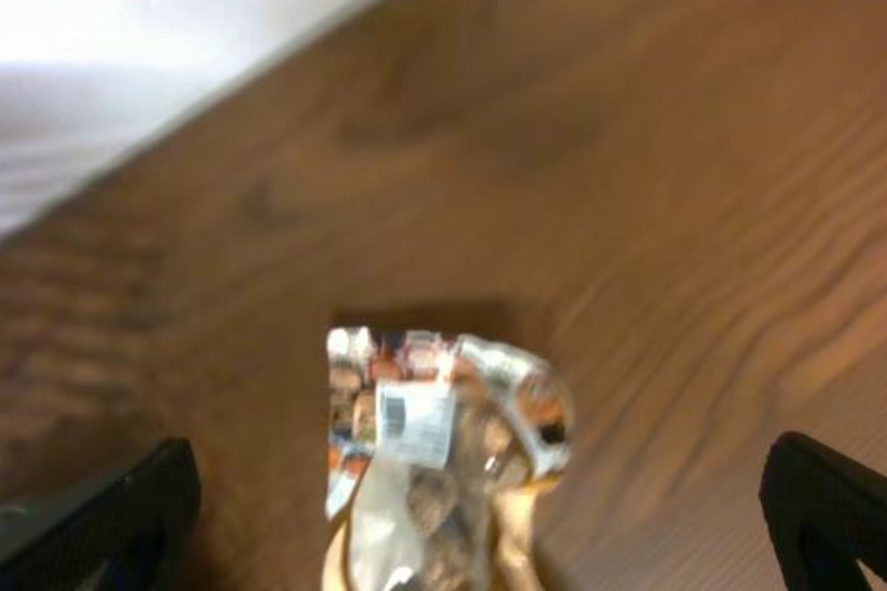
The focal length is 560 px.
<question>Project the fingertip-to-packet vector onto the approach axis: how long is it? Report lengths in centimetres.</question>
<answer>~15.7 centimetres</answer>
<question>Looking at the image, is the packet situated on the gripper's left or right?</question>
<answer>left</answer>
